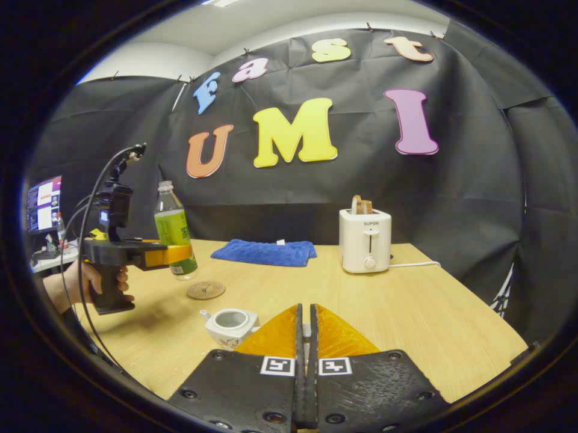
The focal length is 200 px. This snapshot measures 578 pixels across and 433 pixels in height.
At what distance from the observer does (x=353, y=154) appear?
2.232 ft

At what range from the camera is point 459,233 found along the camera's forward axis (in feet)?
1.791

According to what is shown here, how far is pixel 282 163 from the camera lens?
2.676 feet

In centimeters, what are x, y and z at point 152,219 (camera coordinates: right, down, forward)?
(-100.5, -0.4, 119.3)

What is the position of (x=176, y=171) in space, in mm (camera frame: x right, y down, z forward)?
(-756, -362, 1148)

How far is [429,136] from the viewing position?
53.0cm

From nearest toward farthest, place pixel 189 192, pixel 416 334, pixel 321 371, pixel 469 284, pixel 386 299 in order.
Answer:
1. pixel 321 371
2. pixel 416 334
3. pixel 386 299
4. pixel 469 284
5. pixel 189 192

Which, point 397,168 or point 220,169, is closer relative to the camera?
point 397,168

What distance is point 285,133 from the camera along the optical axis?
2.613ft

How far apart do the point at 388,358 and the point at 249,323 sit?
182mm

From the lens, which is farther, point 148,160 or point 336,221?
point 148,160

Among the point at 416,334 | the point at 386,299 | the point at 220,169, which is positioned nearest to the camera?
the point at 416,334

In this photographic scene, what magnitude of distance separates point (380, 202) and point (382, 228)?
27.2 centimetres

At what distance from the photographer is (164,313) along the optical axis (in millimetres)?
279

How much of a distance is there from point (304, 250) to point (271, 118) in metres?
0.689

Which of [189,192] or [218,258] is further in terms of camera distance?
[189,192]

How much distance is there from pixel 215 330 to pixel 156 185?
1426 millimetres

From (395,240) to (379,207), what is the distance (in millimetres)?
171

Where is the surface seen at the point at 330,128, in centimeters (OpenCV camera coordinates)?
(15.6, -39.8, 70.5)

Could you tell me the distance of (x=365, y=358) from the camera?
0.059 meters

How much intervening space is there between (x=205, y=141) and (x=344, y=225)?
982 mm

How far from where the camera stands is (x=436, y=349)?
0.144 m

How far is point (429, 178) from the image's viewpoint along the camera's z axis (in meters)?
0.580
